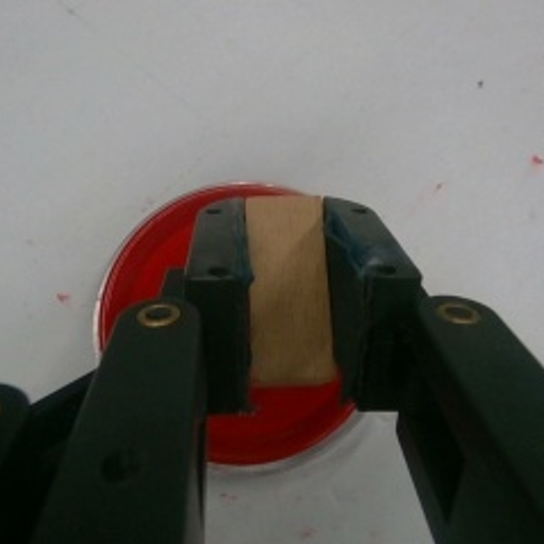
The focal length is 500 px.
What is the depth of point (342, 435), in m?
0.13
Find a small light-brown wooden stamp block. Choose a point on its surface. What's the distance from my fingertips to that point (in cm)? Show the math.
Where the fingertips would meet: at (279, 252), depth ≈ 10.8 cm
Small light-brown wooden stamp block: at (287, 283), depth ≈ 9.9 cm
Ahead = object depth − fingertip depth = 9.9 − 10.8 = -0.9 cm
Right of the fingertips ≈ 0.1 cm
Down from the fingertips ≈ 0.7 cm
Distance = √(ahead² + right² + down²) = √((-0.9)² + 0.1² + 0.7²) = 1.1 cm
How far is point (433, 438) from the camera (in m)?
0.07
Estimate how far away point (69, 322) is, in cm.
14.7
